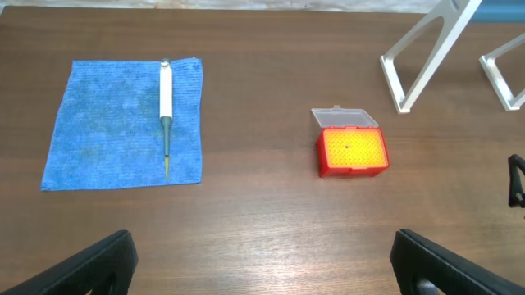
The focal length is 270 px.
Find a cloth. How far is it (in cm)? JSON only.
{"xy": [107, 123], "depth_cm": 55.1}
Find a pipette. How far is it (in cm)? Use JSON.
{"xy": [166, 92], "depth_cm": 56.2}
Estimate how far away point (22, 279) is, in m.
0.429
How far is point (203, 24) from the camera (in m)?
0.691
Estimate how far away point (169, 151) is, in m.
0.536
